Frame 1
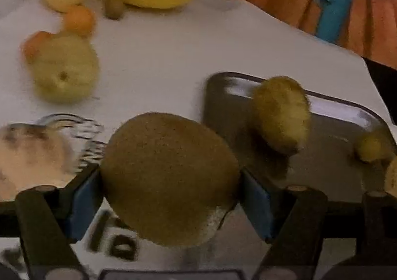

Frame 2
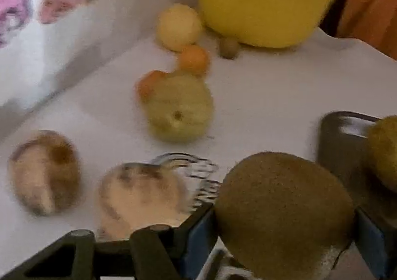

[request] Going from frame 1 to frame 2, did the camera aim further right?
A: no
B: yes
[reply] A: no
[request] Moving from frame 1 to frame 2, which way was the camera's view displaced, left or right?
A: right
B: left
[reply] B: left
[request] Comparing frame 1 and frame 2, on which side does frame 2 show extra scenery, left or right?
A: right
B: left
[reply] B: left
